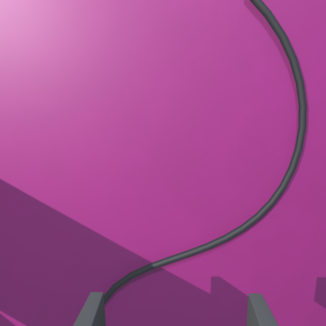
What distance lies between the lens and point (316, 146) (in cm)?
22.6

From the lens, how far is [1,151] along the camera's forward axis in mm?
230

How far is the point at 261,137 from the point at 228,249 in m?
0.095

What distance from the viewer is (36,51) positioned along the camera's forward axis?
0.213m

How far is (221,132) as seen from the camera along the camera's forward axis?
0.224 meters

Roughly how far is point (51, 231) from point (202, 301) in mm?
141

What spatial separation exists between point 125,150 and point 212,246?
10.4 centimetres

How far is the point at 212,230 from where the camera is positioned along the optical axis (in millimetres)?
243

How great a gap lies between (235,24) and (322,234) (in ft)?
0.578

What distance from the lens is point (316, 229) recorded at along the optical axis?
242 millimetres

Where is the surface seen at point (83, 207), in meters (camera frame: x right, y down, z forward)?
(-0.063, 0.035, 0.240)

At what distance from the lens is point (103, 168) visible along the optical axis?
0.232 m

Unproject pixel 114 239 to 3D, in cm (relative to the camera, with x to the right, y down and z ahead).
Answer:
(-4.0, 6.3, 24.7)

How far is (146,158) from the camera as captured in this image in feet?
0.754

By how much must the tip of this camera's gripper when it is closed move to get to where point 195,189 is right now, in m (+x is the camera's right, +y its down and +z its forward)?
(0.019, -0.054, 0.084)

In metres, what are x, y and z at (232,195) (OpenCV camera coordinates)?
(0.055, 0.025, 0.236)

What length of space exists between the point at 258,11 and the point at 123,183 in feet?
0.513

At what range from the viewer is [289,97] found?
21.7cm

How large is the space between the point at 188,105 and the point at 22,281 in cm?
20.1
